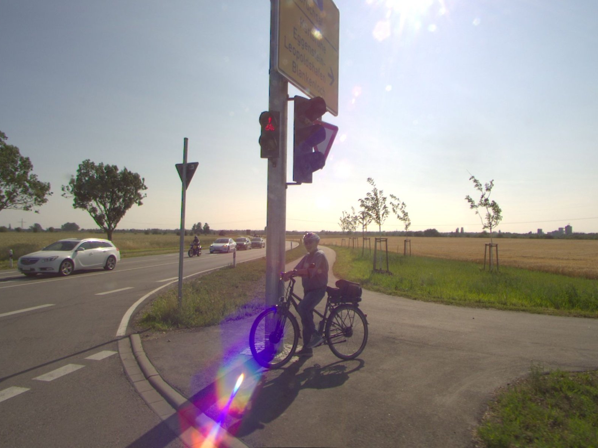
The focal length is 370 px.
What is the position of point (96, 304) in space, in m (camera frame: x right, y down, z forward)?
(-4.67, 1.78, 8.37)

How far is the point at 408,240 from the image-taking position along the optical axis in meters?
37.7

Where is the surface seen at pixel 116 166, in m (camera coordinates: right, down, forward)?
(-19.94, -6.06, 39.93)

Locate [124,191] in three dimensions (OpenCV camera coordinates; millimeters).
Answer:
(-18686, -3374, 39144)

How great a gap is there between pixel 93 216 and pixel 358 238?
3145cm

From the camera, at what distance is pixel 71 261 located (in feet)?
49.8

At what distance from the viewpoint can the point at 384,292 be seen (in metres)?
12.5

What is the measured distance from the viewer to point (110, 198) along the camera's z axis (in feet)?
127

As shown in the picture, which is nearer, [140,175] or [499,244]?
[499,244]

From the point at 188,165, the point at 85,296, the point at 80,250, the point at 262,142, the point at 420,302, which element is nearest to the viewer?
the point at 262,142

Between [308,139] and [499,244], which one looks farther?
[499,244]

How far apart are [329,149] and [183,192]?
3002 mm

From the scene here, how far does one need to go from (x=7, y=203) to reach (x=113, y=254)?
16.5 meters

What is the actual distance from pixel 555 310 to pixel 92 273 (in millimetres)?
16484

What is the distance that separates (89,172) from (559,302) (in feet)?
133

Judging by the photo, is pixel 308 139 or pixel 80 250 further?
pixel 80 250

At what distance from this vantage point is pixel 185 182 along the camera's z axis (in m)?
7.08

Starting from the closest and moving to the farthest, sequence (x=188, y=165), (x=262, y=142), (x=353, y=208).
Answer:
(x=262, y=142) < (x=188, y=165) < (x=353, y=208)

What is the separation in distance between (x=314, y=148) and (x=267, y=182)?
86 cm

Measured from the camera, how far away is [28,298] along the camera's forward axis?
9258mm

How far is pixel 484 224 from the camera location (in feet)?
74.6

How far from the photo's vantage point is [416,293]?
12.5 m

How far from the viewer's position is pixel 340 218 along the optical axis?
223ft
